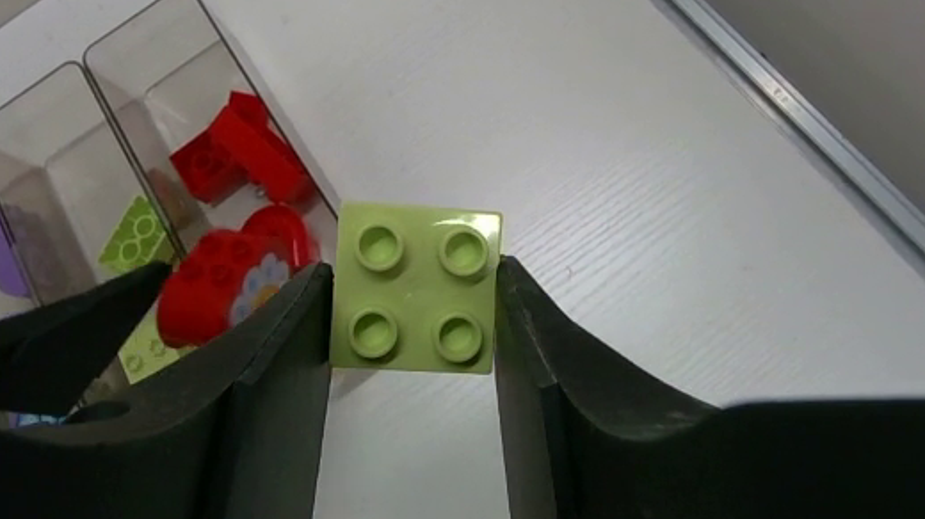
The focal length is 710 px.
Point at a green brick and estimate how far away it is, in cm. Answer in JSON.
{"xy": [413, 272], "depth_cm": 13.5}
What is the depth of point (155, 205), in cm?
39.1
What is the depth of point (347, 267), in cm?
13.5
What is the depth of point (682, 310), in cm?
36.7
